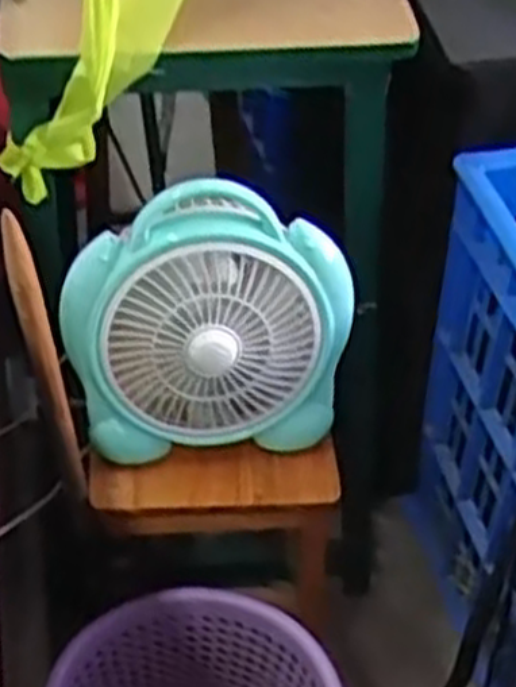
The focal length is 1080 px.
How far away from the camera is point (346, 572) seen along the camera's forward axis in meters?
1.35

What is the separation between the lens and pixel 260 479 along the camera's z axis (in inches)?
37.77

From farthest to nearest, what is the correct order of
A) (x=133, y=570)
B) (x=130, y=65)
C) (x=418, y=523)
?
(x=418, y=523) → (x=133, y=570) → (x=130, y=65)

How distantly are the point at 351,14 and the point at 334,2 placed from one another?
2.9 centimetres

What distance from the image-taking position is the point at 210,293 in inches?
34.61

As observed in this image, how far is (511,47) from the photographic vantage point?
1079mm

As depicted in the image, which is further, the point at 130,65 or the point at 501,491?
the point at 501,491

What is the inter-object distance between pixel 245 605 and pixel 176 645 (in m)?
0.09

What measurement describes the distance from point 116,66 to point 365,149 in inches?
9.91

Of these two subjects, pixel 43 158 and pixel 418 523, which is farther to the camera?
pixel 418 523

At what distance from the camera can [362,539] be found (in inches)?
55.54

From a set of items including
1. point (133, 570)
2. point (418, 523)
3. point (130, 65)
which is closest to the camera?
point (130, 65)

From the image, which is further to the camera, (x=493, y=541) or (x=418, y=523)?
(x=418, y=523)

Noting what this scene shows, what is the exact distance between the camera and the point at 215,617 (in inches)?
40.54

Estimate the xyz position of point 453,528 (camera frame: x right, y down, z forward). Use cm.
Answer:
(21.5, 20.4, 118.2)

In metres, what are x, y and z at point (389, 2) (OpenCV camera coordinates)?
(0.110, -0.284, 0.951)

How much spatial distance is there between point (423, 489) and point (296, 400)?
37.9 cm

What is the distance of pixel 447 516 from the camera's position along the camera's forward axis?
3.910 feet

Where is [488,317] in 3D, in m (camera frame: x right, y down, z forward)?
(0.214, -0.022, 1.026)

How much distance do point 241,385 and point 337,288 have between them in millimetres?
114

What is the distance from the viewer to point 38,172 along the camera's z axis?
3.093 feet

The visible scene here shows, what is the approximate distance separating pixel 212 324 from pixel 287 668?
36.5cm

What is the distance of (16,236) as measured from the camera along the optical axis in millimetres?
751
